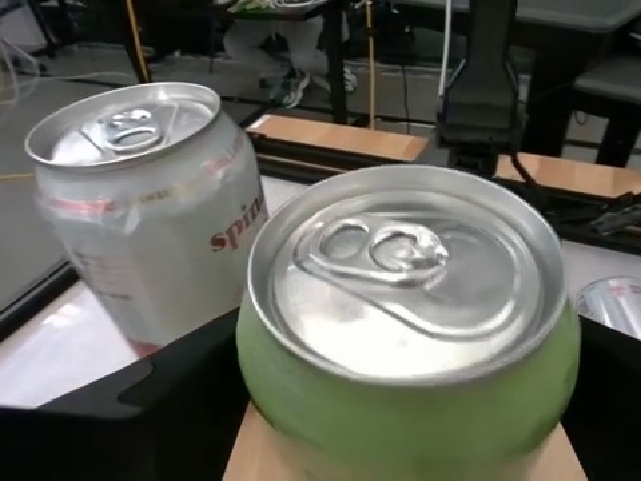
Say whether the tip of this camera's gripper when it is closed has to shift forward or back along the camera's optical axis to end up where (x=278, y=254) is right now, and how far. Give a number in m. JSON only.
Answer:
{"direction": "back", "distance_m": 0.025}

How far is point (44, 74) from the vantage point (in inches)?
150.59

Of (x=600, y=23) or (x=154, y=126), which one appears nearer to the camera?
(x=154, y=126)

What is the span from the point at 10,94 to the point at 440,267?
436.6 centimetres

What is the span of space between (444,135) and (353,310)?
40.8 cm

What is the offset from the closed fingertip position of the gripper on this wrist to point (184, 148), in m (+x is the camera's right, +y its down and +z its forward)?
(-0.055, -0.045, 0.012)

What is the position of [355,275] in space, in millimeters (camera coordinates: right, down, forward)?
(6, 6, 76)

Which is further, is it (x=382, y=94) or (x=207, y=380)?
(x=382, y=94)

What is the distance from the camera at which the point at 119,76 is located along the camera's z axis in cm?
357.1

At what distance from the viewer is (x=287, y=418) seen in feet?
0.238

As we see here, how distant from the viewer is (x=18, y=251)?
1995 mm

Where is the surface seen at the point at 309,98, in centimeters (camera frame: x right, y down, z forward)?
(-6.8, -92.8, 283.9)

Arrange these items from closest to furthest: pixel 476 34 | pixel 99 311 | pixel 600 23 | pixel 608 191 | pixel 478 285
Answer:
pixel 478 285
pixel 476 34
pixel 99 311
pixel 608 191
pixel 600 23

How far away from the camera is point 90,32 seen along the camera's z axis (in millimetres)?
4112

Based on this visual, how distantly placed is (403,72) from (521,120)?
2.711 metres

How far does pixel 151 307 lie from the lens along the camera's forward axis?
5.39 inches

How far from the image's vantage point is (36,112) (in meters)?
3.195

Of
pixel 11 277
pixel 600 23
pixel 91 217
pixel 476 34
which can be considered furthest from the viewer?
pixel 11 277

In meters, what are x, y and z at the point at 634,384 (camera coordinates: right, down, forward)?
(0.051, 0.023, 0.066)

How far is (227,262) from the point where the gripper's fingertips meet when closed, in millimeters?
57

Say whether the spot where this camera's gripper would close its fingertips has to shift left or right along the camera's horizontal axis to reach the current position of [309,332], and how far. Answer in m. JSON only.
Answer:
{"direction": "left", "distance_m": 0.020}

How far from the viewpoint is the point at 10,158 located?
270.5 cm

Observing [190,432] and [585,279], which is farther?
[585,279]

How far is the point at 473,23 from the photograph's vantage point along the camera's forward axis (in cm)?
37.8

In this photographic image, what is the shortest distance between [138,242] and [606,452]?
4.65 inches
